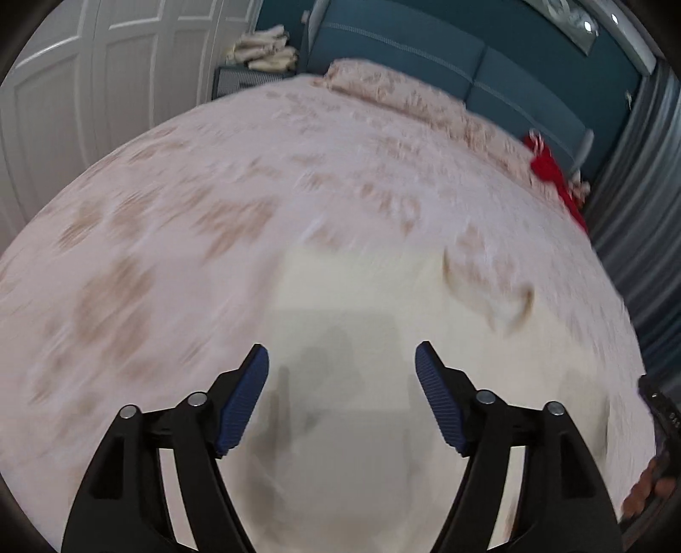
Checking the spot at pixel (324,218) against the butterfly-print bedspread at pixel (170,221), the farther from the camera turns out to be the spot at pixel (324,218).
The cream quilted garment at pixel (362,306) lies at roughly twenty-five centimetres from the camera.
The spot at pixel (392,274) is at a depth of twenty-nine centimetres.
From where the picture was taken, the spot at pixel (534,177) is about ninety-eight centimetres away.
